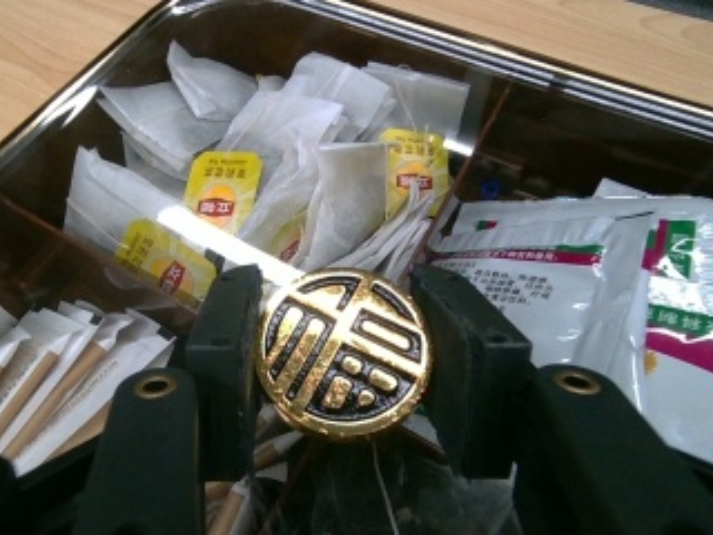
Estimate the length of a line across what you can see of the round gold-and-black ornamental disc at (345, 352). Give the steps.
Physical size ≈ 3.0 cm
Edge pixels: (345, 268), (345, 438)
Size in the image = 438 - 268 = 170 px
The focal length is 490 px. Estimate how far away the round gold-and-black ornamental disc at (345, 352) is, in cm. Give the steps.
Distance from the camera = focal length * physical size / size in the image = 490 * 3.0 / 170 = 8.6 cm
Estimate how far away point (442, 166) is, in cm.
15.9
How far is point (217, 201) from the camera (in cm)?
15.6
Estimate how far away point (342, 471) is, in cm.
11.0
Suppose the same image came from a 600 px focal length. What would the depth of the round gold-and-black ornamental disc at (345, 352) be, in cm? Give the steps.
Distance from the camera = focal length * physical size / size in the image = 600 * 3.0 / 170 = 10.6 cm
